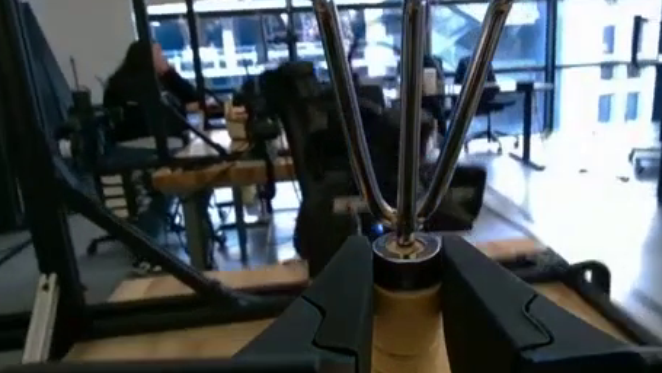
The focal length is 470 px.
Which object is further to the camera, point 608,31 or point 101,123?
point 608,31

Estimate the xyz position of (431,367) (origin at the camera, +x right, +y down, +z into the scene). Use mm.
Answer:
(22, 40, 103)

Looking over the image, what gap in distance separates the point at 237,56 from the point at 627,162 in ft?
11.842

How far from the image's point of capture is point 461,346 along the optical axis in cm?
8.1

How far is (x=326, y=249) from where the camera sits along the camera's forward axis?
0.639m

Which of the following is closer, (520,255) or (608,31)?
(520,255)

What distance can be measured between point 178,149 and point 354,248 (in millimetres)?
1923

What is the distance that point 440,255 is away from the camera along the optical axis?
96 millimetres

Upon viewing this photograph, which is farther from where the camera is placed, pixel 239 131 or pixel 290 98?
pixel 239 131

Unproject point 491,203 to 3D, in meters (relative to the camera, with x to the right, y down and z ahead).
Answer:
(1.203, 0.125, 3.479)

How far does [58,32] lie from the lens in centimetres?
403.8

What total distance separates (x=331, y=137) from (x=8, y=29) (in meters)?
0.404

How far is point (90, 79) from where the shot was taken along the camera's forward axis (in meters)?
4.122

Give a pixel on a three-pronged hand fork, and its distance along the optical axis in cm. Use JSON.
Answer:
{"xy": [409, 82], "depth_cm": 8.9}

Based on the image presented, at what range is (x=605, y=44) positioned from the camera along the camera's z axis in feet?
14.146

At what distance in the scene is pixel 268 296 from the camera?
2.336 ft

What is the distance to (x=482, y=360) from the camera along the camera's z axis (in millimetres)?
73

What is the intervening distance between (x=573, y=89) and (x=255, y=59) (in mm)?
3113
